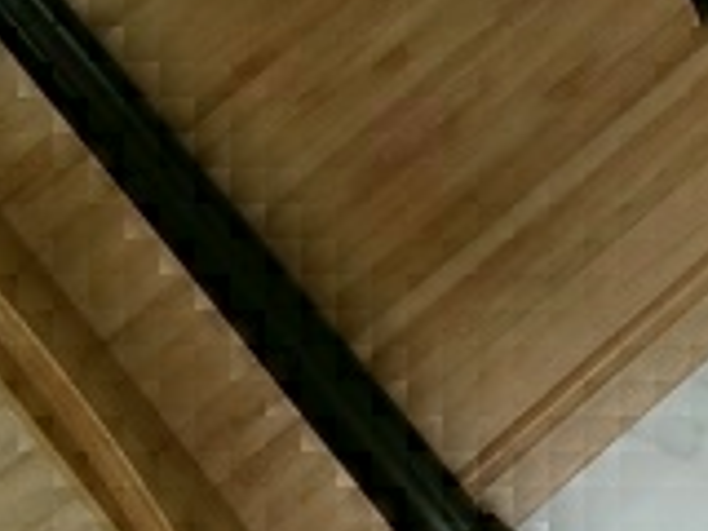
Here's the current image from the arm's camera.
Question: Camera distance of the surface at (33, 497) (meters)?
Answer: 0.430 m.

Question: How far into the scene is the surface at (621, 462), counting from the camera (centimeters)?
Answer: 42.4 cm.

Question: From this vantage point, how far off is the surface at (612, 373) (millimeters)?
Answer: 419 mm.

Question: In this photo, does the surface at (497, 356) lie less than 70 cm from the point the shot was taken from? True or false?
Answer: True.

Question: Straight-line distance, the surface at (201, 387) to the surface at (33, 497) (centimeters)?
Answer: 6.0 cm.

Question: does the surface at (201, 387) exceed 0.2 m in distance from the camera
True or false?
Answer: True.

